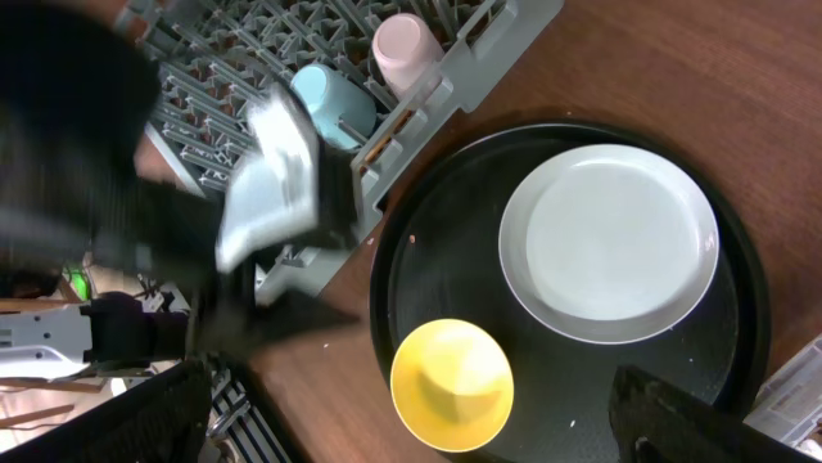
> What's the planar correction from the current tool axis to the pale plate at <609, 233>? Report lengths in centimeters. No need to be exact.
To center the pale plate at <609, 233> on the tool axis, the gripper moves 19 cm right and 10 cm down.
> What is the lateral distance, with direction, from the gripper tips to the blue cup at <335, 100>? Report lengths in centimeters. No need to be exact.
Roughly 8 cm left for the blue cup at <335, 100>.
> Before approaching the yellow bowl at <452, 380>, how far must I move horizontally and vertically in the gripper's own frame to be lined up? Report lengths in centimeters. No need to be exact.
The in-plane displacement from the gripper axis to the yellow bowl at <452, 380> amounts to 5 cm right and 25 cm down.
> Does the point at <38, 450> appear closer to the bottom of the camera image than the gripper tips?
Yes.
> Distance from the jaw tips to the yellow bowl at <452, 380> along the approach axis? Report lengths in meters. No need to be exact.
Close to 0.26 m.
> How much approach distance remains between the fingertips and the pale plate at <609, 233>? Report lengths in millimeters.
Something like 294 mm.
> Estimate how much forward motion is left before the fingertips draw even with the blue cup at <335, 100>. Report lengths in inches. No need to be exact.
15 in forward.
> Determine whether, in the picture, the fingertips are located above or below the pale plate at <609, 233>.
In the picture, the fingertips are below the pale plate at <609, 233>.
